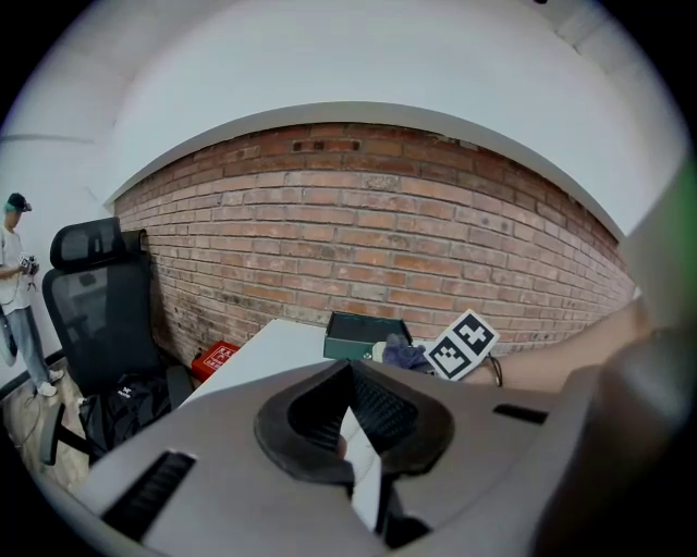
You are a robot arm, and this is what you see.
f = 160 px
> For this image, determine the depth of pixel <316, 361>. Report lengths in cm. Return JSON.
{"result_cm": 42.3}
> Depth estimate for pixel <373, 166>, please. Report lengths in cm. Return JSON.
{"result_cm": 44.8}
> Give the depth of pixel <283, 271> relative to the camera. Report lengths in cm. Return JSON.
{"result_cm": 56.6}
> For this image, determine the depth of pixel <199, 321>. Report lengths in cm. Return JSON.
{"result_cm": 70.9}
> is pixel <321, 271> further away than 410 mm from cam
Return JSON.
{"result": true}
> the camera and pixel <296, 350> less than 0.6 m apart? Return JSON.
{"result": true}
